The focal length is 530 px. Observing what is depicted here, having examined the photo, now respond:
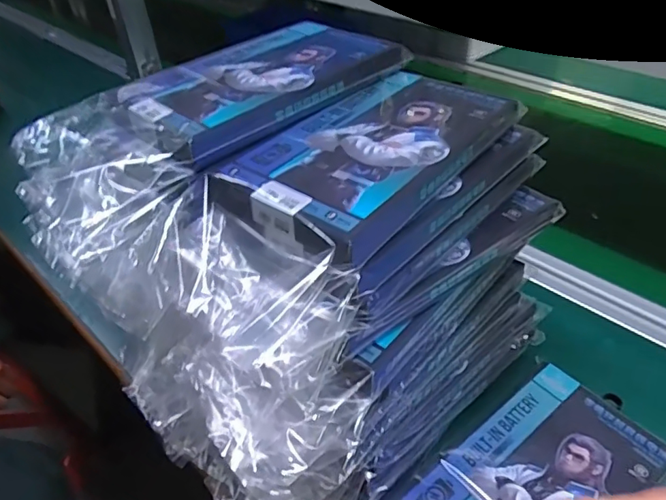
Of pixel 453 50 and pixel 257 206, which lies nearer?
pixel 257 206

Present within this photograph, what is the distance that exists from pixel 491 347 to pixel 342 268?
17.0 centimetres

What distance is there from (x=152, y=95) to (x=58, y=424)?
918mm

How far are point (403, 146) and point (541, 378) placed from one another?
0.199m

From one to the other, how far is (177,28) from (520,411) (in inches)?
30.81

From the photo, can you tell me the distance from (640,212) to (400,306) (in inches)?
19.76

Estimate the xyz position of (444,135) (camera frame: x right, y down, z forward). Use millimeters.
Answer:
(60, -62, 288)

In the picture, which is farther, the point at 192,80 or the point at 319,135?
the point at 192,80

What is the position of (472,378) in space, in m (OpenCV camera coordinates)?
(0.091, 0.084, 0.348)

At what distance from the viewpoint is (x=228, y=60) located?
1.126ft

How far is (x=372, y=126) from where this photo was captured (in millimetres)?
301

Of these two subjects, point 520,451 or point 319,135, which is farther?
point 520,451

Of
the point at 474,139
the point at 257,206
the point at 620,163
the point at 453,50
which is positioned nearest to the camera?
the point at 257,206

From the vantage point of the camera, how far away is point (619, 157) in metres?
0.641

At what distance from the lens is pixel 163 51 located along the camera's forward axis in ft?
2.720

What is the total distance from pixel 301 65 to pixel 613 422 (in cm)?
30.1

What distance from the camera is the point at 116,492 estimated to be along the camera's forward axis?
3.498 feet

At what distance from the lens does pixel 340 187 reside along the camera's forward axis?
256 mm

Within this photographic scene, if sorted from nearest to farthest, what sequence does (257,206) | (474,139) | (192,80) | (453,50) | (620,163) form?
(257,206)
(474,139)
(192,80)
(620,163)
(453,50)

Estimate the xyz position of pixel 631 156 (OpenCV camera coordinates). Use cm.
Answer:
(35.5, -11.1, 63.4)

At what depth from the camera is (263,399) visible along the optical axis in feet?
0.872

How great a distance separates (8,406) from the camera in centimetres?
92.1

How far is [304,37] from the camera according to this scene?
14.68 inches
